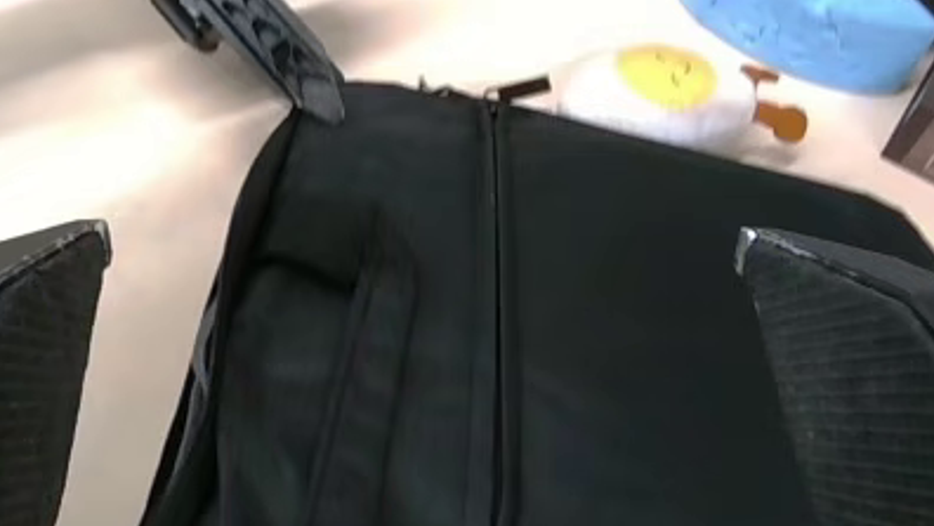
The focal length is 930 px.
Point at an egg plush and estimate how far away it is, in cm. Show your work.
Position in the image: (666, 93)
Opposite edges: (569, 72), (804, 124)
Apparent size = sqrt((804 - 569)^2 + (124 - 72)^2) = 241 px
Real size: about 11.6 cm
Depth = focal length * real size / apparent size = 930 * 11.6 / 241 = 44.8 cm
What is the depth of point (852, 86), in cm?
50.7
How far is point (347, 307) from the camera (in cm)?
30.6
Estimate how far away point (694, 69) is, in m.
0.428
